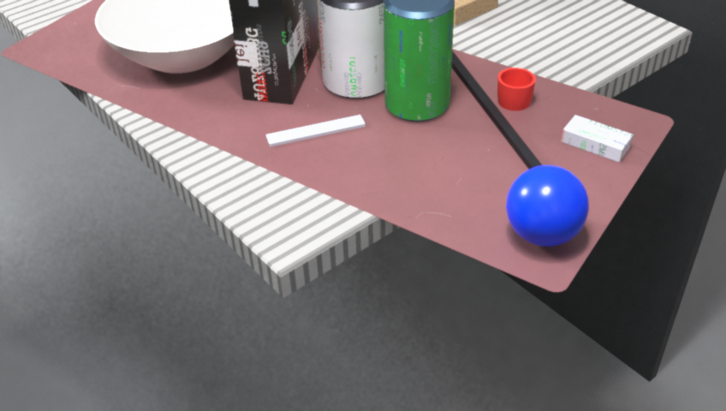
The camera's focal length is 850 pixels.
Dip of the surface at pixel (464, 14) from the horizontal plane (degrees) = 90
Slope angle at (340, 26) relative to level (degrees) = 90
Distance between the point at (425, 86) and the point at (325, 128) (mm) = 107
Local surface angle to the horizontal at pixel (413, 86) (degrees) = 90
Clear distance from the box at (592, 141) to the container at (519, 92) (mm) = 51
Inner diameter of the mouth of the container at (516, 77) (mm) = 32
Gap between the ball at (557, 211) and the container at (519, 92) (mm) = 144
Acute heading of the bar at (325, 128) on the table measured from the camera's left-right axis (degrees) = 18
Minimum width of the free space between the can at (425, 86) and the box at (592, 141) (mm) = 118
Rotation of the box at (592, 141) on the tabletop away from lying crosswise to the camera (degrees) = 34
